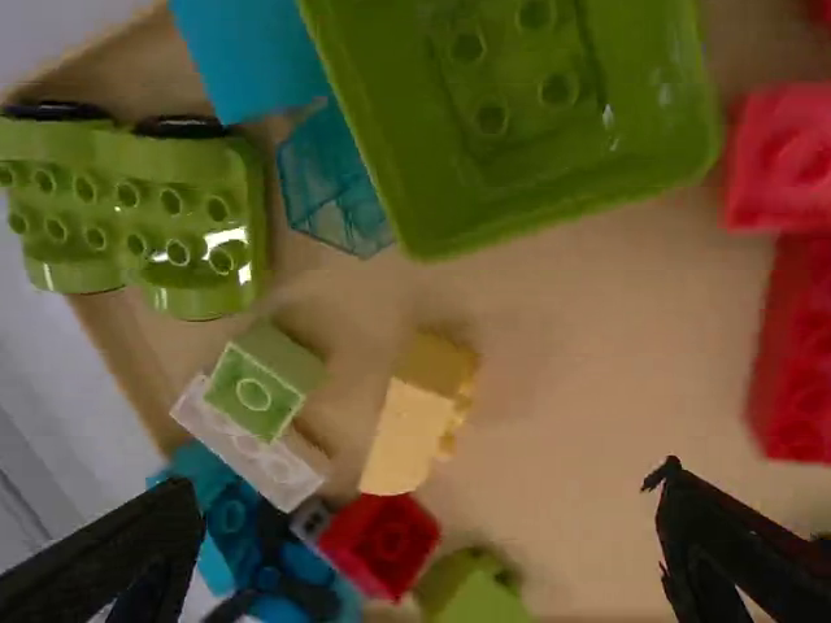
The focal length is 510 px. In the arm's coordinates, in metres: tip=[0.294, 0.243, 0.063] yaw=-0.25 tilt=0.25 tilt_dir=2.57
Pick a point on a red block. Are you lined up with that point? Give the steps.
Red block: pixel (379, 541)
Where the gripper would land: (486, 330)
Gap right in the picture ≈ -0.037 m
Gap up in the picture ≈ -0.087 m
Picture right, in the arm's axes = (cos(yaw), sin(yaw)) = (cos(-0.25), sin(-0.25)) = (0.969, -0.247)
Picture up, in the arm's axes = (-sin(yaw), cos(yaw)) = (0.247, 0.969)
Move = gap right × picture right + gap up × picture up = -0.037 × (0.969, -0.247) + (-0.087) × (0.247, 0.969) = (-0.057, -0.075) m
Goal = tip + move = (0.294, 0.243) + (-0.057, -0.075) = (0.237, 0.168) m
Length of the move = √((-0.057)² + (-0.075)²) = 0.094 m
Lined up (within 0.02 m)? 0.094 ≥ 0.02, so no
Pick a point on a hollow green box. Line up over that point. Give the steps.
Hollow green box: pixel (264, 377)
Where the gripper would land: (486, 330)
Gap right in the picture ≈ -0.074 m
Gap up in the picture ≈ -0.017 m
Picture right, in the arm's axes = (cos(yaw), sin(yaw)) = (cos(-0.25), sin(-0.25)) = (0.969, -0.247)
Picture up, in the arm's axes = (-sin(yaw), cos(yaw)) = (0.247, 0.969)
Move = gap right × picture right + gap up × picture up = -0.074 × (0.969, -0.247) + (-0.017) × (0.247, 0.969) = (-0.076, 0.002) m
Goal = tip + move = (0.294, 0.243) + (-0.076, 0.002) = (0.218, 0.245) m
Length of the move = √((-0.076)² + 0.002²) = 0.076 m
Lined up before moving (within 0.02 m)? 0.076 ≥ 0.02, so no
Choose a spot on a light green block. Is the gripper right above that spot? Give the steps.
Light green block: pixel (469, 587)
Where the gripper would land: (486, 330)
Gap right in the picture ≈ -0.001 m
Gap up in the picture ≈ -0.104 m
Picture right, in the arm's axes = (cos(yaw), sin(yaw)) = (cos(-0.25), sin(-0.25)) = (0.969, -0.247)
Picture up, in the arm's axes = (-sin(yaw), cos(yaw)) = (0.247, 0.969)
Move = gap right × picture right + gap up × picture up = -0.001 × (0.969, -0.247) + (-0.104) × (0.247, 0.969) = (-0.027, -0.101) m
Goal = tip + move = (0.294, 0.243) + (-0.027, -0.101) = (0.267, 0.142) m
Length of the move = √((-0.027)² + (-0.101)²) = 0.105 m
Lined up (within 0.02 m)? 0.105 ≥ 0.02, so no
